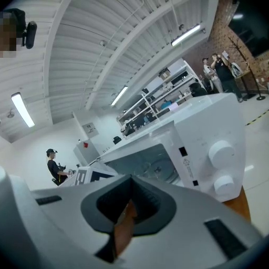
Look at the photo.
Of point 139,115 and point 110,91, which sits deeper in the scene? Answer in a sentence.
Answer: The farther one is point 139,115.
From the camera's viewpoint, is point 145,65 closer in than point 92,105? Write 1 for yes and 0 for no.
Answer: 1
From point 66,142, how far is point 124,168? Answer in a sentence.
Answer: It's about 2.91 metres.
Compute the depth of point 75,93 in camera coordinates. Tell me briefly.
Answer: Around 1.86 metres.
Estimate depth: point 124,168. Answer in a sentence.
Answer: The camera is 0.38 metres from point 124,168.
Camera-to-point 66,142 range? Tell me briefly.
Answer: Maybe 2.20 metres.
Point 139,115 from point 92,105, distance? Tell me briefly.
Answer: Straight line: 2.13 metres.
